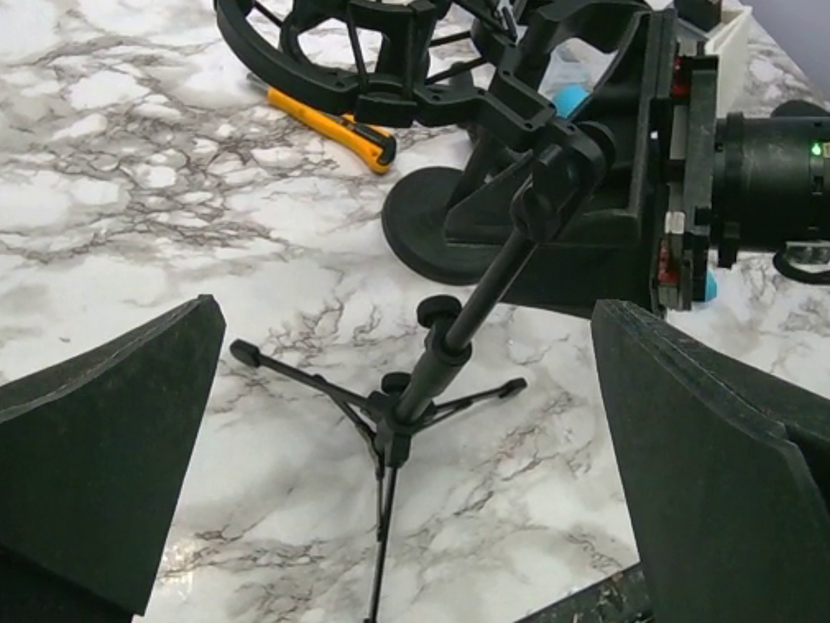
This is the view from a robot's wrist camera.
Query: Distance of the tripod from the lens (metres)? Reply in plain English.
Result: In camera coordinates, the tripod has a depth of 0.175 m.
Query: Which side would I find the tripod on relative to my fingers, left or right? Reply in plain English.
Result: To bring the tool in line with the tripod, nudge it right.
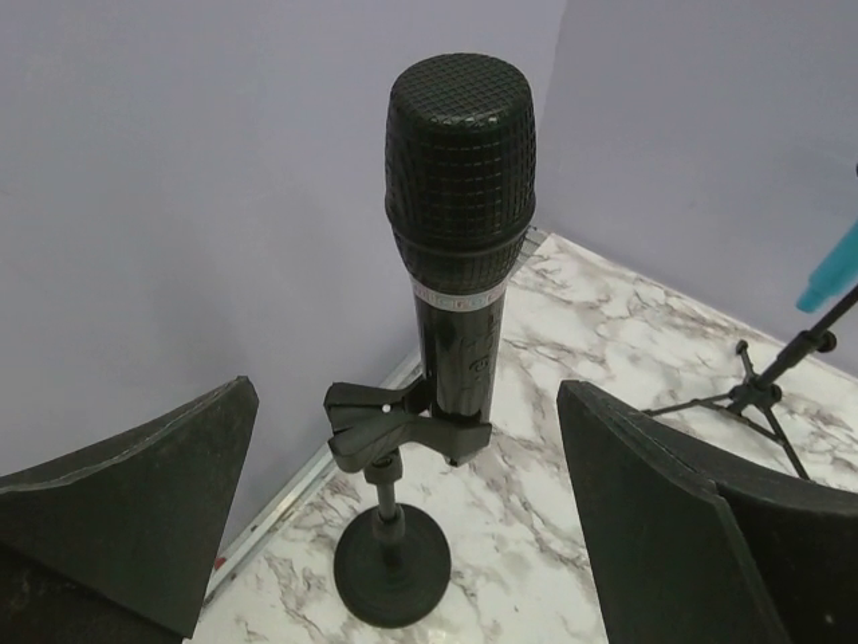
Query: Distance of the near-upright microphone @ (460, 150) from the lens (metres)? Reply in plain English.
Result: In camera coordinates, the near-upright microphone @ (460, 150) has a depth of 0.119 m.
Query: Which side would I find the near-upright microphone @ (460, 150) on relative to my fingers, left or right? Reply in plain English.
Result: To bring the tool in line with the near-upright microphone @ (460, 150), nudge it right.
